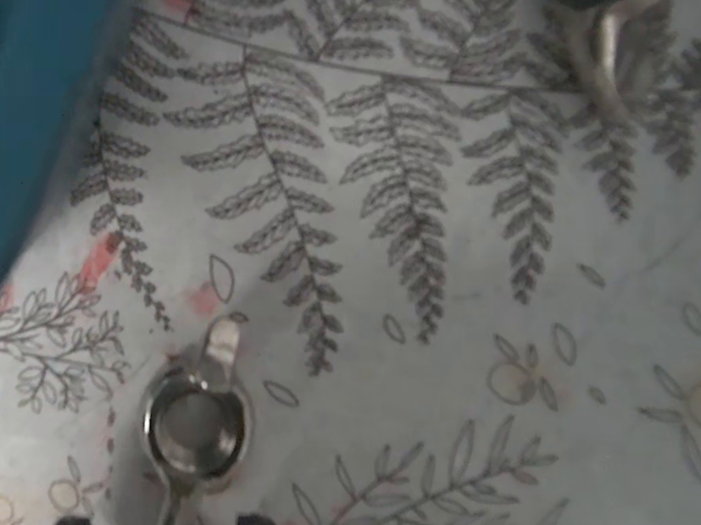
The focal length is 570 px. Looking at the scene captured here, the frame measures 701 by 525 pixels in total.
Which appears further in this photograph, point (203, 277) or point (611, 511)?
point (611, 511)

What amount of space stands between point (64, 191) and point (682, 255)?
0.355 feet

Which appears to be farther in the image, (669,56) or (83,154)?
(669,56)

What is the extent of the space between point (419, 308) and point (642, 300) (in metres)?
0.038

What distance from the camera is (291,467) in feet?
0.357

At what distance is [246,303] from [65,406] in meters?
0.038

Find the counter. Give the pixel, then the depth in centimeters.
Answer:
(501,465), 11.8 centimeters

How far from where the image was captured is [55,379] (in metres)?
0.096

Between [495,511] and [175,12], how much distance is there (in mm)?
101

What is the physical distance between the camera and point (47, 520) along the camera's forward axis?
98mm

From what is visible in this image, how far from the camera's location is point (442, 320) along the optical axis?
0.113 m

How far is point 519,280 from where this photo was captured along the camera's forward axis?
0.116 meters

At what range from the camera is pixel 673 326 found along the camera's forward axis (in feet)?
0.403

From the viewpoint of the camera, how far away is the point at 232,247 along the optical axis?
0.102m

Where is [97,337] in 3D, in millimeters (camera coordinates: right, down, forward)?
(-46, 13, 98)

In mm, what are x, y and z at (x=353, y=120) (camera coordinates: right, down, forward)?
(0, -23, 105)

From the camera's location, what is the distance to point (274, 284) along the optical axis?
105 millimetres
